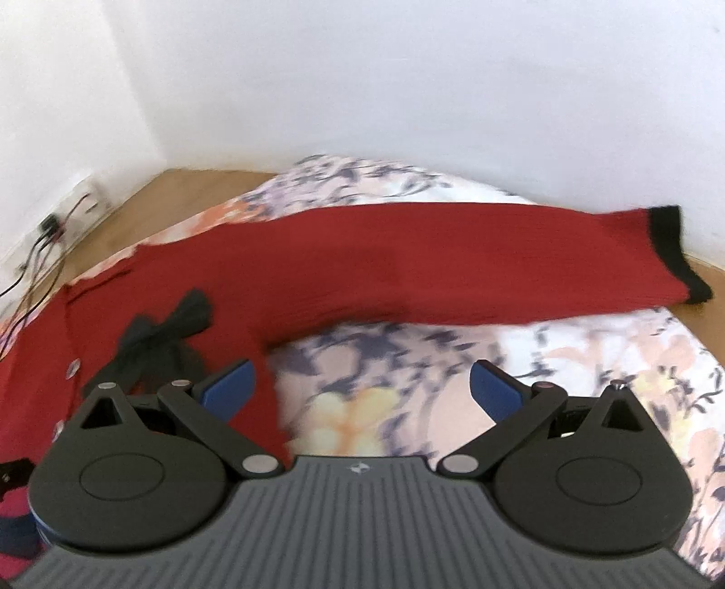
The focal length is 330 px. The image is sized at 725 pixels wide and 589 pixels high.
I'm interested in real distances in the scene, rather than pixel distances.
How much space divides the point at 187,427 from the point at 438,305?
18.1 cm

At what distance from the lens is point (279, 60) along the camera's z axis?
1.063 feet

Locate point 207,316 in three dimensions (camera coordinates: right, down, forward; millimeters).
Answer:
(-124, 27, 255)

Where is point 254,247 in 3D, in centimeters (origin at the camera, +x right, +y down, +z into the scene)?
(-9.8, -3.3, 30.4)

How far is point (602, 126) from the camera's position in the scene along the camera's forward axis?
21.2 cm

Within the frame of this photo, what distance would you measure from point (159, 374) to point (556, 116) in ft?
1.283

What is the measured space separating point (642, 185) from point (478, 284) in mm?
199

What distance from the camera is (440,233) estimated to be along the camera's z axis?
269mm

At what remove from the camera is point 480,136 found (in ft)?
0.938

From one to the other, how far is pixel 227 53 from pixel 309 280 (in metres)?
0.341

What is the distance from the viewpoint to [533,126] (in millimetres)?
251

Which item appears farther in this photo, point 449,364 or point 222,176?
point 222,176

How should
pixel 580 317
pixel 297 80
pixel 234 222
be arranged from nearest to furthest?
pixel 580 317 < pixel 297 80 < pixel 234 222

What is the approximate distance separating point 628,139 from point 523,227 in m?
0.134

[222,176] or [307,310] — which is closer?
[307,310]

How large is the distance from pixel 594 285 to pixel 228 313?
28.7 centimetres

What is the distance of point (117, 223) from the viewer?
504mm

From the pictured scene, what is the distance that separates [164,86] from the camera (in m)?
0.444

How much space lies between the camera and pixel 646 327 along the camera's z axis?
18.6 cm

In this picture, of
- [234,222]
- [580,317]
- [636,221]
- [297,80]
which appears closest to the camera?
[580,317]

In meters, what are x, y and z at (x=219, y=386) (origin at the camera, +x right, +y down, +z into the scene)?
(-0.044, 0.033, 0.097)

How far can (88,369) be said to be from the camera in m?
0.246

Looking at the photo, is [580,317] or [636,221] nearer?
[580,317]
